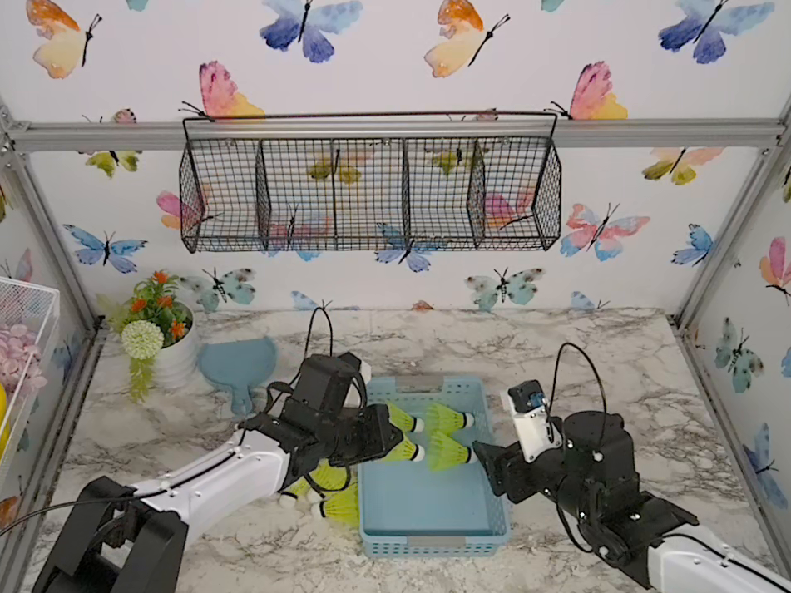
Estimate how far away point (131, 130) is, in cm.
95.1
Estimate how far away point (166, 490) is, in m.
0.530
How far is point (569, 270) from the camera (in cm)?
117.9
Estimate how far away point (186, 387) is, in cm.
113.2
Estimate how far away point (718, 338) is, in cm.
117.4
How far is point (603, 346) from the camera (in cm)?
119.9
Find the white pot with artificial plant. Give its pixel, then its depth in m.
(155, 328), 1.014 m
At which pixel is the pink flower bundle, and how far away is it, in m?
(13, 353), 0.705 m
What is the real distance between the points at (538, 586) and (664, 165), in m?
0.703
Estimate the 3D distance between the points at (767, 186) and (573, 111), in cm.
35.0
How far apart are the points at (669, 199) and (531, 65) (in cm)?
34.9
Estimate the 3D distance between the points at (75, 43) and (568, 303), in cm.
95.4
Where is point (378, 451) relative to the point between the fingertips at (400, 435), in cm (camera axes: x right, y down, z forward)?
-3.6, 1.1, -10.3
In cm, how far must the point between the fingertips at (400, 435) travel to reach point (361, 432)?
11.5
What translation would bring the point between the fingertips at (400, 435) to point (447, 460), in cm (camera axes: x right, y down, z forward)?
8.1, 4.7, 9.0
